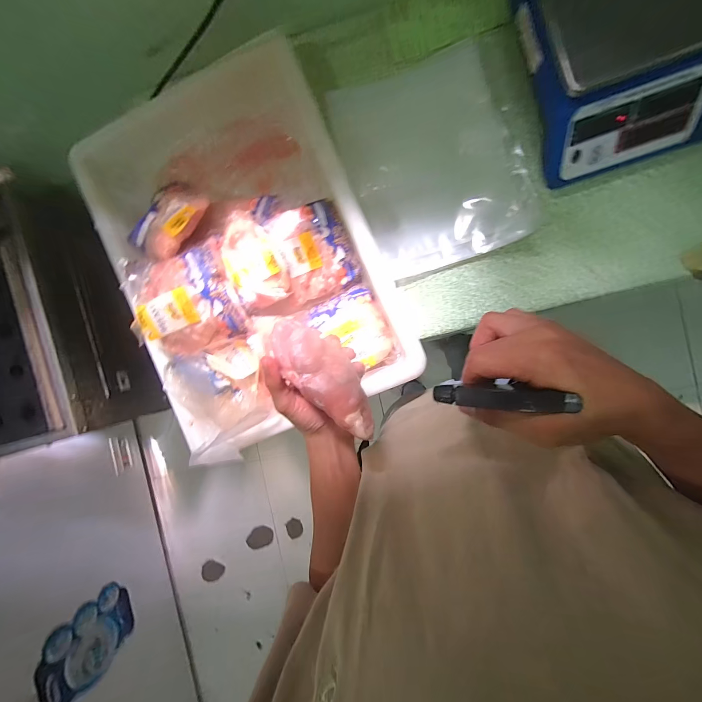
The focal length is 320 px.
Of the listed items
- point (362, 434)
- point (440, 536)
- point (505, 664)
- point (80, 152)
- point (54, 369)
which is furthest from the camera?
point (54, 369)

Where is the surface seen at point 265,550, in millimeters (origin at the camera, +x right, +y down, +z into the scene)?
(-399, 915, 1446)

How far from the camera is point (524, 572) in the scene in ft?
0.654

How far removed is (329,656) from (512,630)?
122 mm

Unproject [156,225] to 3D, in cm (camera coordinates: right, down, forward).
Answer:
(-32.0, -20.5, 51.1)

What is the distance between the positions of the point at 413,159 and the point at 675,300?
1.293 m

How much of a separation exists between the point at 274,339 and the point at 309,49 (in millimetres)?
552

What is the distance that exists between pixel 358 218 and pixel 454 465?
37.0 centimetres

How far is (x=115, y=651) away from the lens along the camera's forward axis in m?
1.140

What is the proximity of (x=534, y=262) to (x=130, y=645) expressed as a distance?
1832 millimetres

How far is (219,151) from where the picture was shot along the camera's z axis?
57.5 cm

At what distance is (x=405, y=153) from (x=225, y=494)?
4.869 ft

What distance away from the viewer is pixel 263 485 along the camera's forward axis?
1.433m

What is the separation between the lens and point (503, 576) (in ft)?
0.658

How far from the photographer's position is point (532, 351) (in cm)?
22.5

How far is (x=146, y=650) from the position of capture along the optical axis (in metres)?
1.232

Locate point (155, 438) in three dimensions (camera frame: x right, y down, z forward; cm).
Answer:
(-91.8, 40.8, 145.8)

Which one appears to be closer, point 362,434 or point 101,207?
point 362,434

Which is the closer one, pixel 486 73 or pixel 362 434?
pixel 362 434

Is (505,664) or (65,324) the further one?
(65,324)

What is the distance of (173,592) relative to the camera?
1424 mm

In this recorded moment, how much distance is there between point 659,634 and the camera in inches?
6.13

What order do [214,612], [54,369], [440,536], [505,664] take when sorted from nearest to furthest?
1. [505,664]
2. [440,536]
3. [54,369]
4. [214,612]
